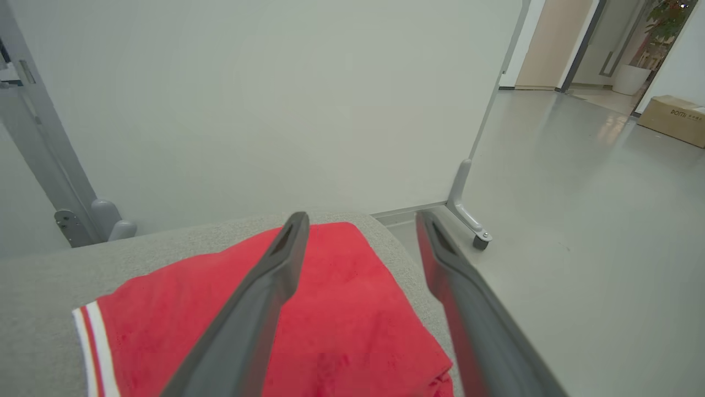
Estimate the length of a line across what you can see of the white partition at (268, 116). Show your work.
Physical size ≈ 92.1 cm
Endpoints: (59, 116), (482, 116)
Size in pixels = 482 - 59 = 423 px
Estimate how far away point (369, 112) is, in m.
0.619
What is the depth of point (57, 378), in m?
0.166
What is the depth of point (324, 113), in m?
0.575
